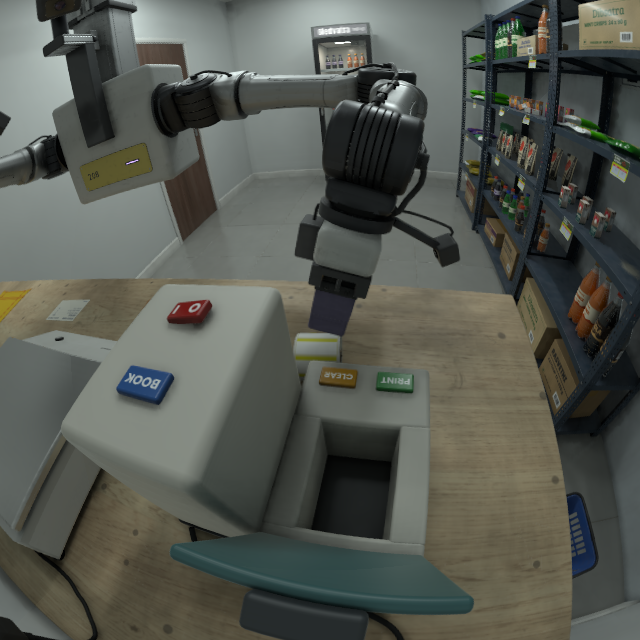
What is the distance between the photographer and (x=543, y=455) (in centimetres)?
28.5

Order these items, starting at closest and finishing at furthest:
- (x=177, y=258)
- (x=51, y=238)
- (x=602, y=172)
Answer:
(x=602, y=172) → (x=51, y=238) → (x=177, y=258)

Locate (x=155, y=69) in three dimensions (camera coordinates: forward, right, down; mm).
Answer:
(451, -338, -515)

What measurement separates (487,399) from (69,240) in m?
2.314

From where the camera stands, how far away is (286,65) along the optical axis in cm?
308.9

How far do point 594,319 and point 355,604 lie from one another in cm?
137.8

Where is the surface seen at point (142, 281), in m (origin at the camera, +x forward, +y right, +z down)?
(0.650, -0.407, -0.088)

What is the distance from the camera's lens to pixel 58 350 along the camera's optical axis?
37.1 centimetres

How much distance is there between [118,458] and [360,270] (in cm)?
21.9

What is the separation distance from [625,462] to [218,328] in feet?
5.329

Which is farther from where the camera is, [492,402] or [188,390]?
[492,402]

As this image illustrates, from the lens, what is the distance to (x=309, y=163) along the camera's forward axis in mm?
3987

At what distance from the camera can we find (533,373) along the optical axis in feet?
1.223

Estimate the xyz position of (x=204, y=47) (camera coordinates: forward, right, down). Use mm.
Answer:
(2465, -1285, -3031)

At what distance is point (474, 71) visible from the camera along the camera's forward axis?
2.670 meters

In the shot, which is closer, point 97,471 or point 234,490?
point 234,490

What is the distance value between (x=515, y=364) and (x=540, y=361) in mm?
1312

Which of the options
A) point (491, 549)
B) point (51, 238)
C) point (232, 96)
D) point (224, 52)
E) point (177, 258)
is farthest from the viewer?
point (224, 52)

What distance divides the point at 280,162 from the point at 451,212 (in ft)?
8.082

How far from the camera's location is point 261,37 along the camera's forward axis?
2.844 metres

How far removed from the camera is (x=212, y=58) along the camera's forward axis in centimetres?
266.6

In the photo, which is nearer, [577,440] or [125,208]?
[577,440]

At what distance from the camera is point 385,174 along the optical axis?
0.224 meters
